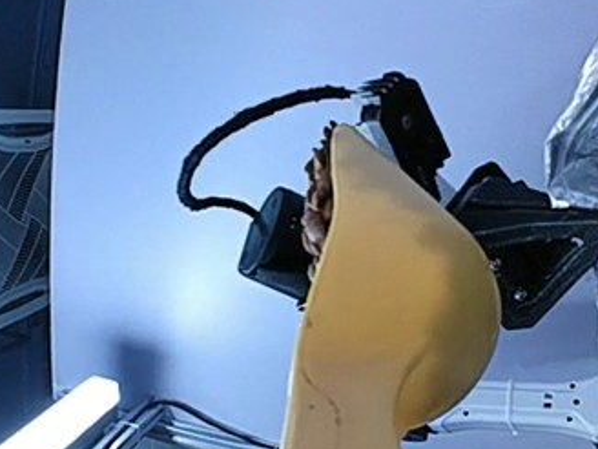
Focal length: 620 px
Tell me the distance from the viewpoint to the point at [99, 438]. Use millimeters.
780
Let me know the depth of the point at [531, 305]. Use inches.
11.3
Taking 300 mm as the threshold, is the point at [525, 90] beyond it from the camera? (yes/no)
Yes
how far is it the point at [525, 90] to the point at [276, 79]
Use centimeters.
32.1
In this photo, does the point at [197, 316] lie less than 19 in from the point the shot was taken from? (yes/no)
No
